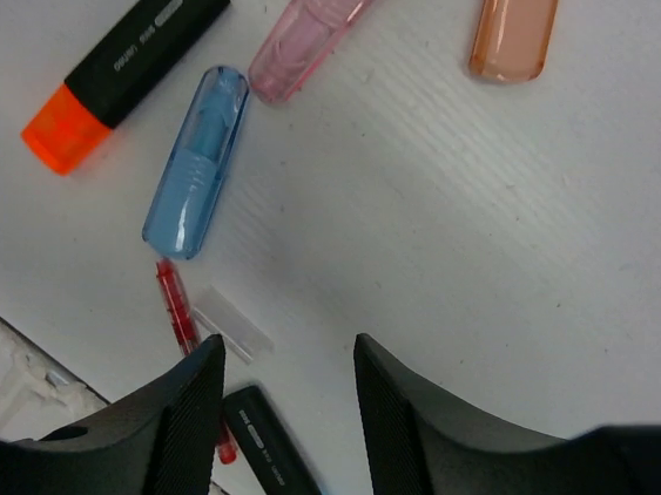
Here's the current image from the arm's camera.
(1) Is the blue highlighter still farther away than 0.1 m along the line the tool tip is pointing?
Solution: No.
(2) Is the blue highlighter within 0.03 m of the gripper's line of approach?
Solution: No.
